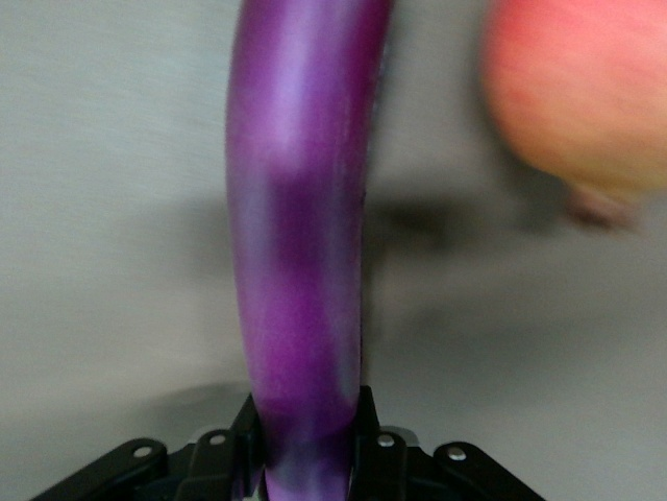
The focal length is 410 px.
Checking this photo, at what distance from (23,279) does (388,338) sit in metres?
0.13

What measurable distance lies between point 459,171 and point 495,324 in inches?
2.32

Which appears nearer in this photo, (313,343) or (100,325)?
(313,343)

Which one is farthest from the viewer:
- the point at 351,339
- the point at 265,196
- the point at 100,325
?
the point at 100,325

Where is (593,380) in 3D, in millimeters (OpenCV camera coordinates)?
(104, 51, 161)

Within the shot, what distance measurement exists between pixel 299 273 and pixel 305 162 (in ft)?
0.09

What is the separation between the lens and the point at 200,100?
12.8cm

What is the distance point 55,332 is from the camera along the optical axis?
14.0 centimetres

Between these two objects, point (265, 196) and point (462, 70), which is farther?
point (462, 70)

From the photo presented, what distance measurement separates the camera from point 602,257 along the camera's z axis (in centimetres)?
14.9

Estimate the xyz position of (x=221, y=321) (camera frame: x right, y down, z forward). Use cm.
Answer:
(-4.1, 2.4, 14.4)

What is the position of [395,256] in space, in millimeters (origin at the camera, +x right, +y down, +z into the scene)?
(21, 0, 142)

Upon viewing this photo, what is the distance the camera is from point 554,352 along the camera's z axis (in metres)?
0.16

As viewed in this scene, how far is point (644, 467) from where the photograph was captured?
17.4 cm

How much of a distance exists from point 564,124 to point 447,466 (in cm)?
9.0

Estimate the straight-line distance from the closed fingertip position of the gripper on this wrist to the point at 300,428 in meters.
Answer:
0.05

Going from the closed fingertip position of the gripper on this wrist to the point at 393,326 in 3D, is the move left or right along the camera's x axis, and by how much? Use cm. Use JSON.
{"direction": "right", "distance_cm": 3.1}

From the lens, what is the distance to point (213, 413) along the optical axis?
152mm

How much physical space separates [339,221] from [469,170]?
0.06m

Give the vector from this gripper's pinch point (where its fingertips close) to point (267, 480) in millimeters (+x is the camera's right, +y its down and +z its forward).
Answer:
(-12, 12, -33)

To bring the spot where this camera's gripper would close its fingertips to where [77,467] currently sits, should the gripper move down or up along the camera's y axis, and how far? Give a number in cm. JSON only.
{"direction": "down", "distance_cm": 1.9}

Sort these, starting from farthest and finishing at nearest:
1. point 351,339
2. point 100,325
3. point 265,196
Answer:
point 100,325 > point 351,339 > point 265,196

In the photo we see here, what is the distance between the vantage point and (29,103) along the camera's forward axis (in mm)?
125

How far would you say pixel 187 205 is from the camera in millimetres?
135

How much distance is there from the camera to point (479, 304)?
0.15 metres

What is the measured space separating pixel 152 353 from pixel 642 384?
19.3 centimetres
